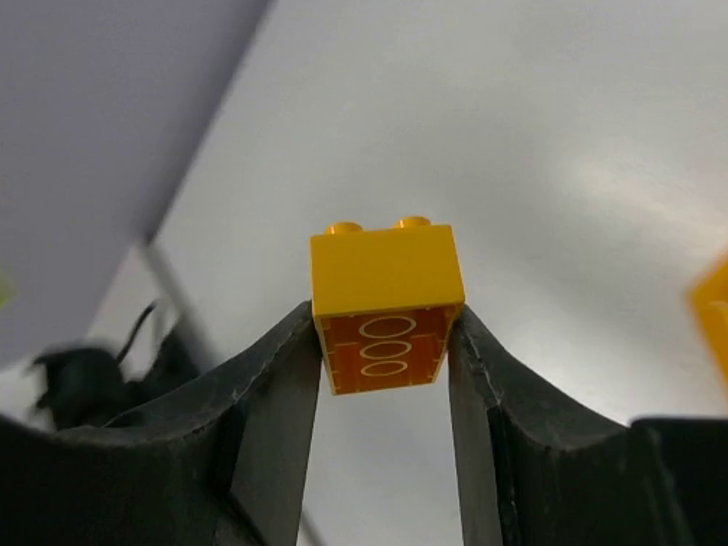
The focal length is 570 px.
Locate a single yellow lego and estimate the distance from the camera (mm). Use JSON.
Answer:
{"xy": [384, 289], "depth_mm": 120}

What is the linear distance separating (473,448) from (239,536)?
0.117 ft

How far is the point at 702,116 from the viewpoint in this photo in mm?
306

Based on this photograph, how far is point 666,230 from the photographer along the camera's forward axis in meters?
0.31

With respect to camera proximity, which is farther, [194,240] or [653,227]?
[194,240]

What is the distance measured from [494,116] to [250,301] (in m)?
0.32

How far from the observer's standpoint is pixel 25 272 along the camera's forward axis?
760 millimetres

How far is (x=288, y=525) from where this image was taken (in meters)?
0.11

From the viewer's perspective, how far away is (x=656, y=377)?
0.30 metres

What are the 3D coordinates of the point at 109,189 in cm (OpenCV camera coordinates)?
(-33.2, -10.9, 75.9)

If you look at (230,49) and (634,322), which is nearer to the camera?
(634,322)

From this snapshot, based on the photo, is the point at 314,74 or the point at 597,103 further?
the point at 314,74

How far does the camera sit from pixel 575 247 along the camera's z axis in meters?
0.35

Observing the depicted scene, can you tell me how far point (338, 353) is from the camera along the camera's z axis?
0.454ft

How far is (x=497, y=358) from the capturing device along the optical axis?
0.337 feet

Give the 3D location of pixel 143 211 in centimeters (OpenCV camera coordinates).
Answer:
(-30.1, -8.5, 79.7)

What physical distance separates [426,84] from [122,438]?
452 millimetres

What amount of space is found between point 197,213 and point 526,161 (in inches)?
18.26
